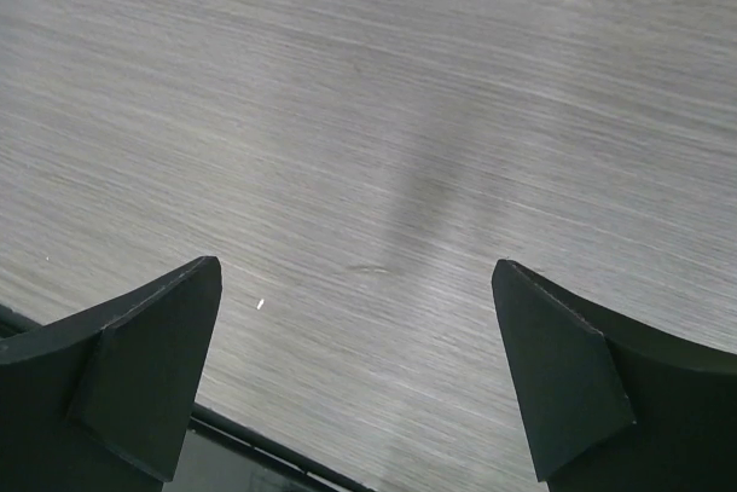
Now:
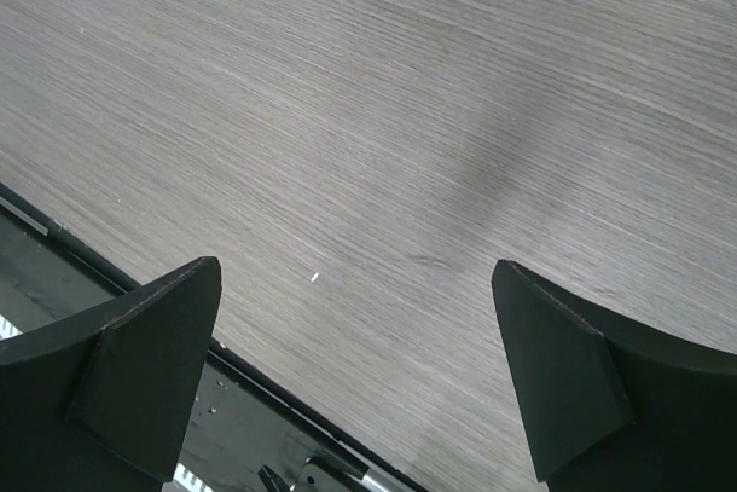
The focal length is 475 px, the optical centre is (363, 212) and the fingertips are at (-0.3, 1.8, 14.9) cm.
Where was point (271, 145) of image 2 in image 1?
[201, 179]
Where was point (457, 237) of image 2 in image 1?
[392, 241]
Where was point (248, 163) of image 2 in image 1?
[180, 200]
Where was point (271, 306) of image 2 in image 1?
[220, 342]
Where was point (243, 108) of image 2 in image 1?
[169, 146]
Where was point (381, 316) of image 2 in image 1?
[330, 331]
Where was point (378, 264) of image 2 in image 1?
[321, 280]
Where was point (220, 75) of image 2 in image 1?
[143, 117]
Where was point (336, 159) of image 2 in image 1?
[267, 184]
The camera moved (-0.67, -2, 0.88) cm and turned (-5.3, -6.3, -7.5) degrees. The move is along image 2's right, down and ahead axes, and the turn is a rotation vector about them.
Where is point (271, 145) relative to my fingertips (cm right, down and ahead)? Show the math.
Same point in image 1: (201, 179)
Lens distortion: small
With the camera's turn undone = (201, 179) rotated by (5.3, 6.3, 7.5) degrees = (264, 119)
Parallax in y = 119 - 145 = -26 px
Pixels from centre = 119 - 212 = -93 px
Depth = (focal length · move down - pixels from centre · move ahead) / parallax = (475 · (-2) - (-93) · 0.88) / (-26) = (-950 - (-81.84)) / (-26) = -868.16 / (-26) = 33.4 cm
Right of the camera = (x - centre x) · depth / focal length = (271 - 363) · 33.4 / 475 = -6.5 cm
Down from the camera = (y - centre y) · depth / focal length = (145 - 212) · 33.4 / 475 = -4.7 cm
From the fingertips = (right, down, depth) - fingertips = (-6.5, -4.7, 33.4) - (-0.3, 1.8, 14.9) = (-6.2, -6.5, 18.5) cm
Between the fingers? no
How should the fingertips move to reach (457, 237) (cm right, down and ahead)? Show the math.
Same point in image 1: (392, 241)
Lens distortion: small
With the camera's turn undone = (392, 241) rotated by (5.3, 6.3, 7.5) degrees = (444, 204)
Parallax in y = 204 - 237 = -33 px
Pixels from centre = 204 - 212 = -8 px
Depth = (focal length · move down - pixels from centre · move ahead) / parallax = (475 · (-2) - (-8) · 0.88) / (-33) = (-950 - (-7.04)) / (-33) = -942.96 / (-33) = 28.6 cm
Right of the camera = (x - centre x) · depth / focal length = (457 - 363) · 28.6 / 475 = 5.7 cm
Down from the camera = (y - centre y) · depth / focal length = (237 - 212) · 28.6 / 475 = 1.5 cm
From the fingertips = (right, down, depth) - fingertips = (5.7, 1.5, 28.6) - (-0.3, 1.8, 14.9) = (6.0, -0.3, 13.7) cm
Between the fingers? no
